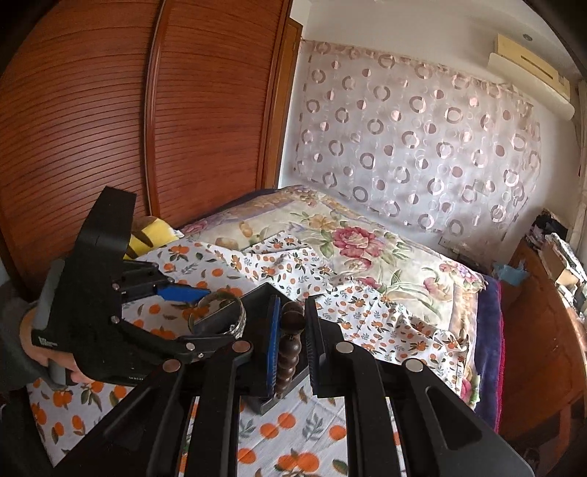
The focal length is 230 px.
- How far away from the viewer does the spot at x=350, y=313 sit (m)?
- 0.71 meters
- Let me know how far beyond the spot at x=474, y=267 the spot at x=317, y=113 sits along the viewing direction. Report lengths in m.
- 0.38 meters
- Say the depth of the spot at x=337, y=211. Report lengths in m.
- 1.34 meters
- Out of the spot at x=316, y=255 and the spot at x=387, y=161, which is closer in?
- The spot at x=316, y=255
